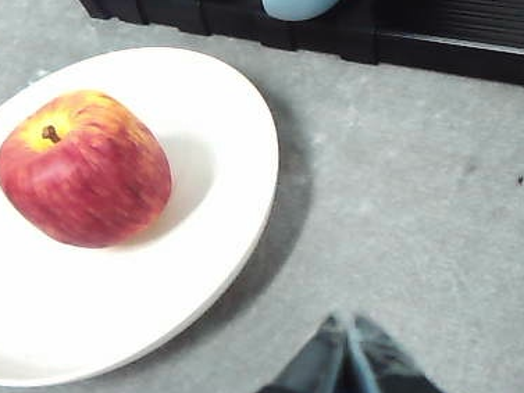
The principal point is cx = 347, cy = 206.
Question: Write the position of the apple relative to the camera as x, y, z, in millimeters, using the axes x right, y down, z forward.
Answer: [-116, -17, 274]

